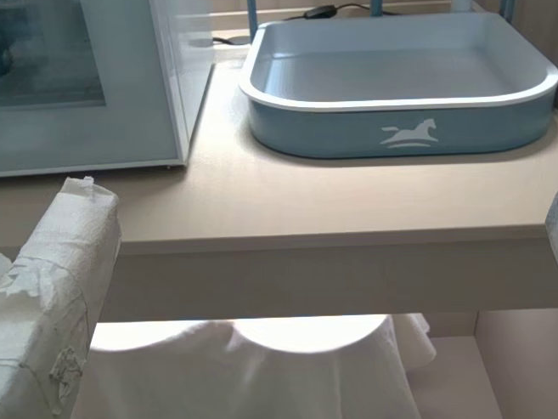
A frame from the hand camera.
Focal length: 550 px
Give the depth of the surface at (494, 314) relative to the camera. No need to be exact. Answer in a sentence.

The range from the camera to the surface at (494, 314) is 881 mm.

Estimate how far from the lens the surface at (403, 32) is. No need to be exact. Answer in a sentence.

Relative to the camera, the surface at (403, 32) sits at a depth of 829 mm.

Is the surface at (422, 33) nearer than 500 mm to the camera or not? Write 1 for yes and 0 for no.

0

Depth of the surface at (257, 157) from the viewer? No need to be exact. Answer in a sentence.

The depth of the surface at (257, 157) is 586 mm.

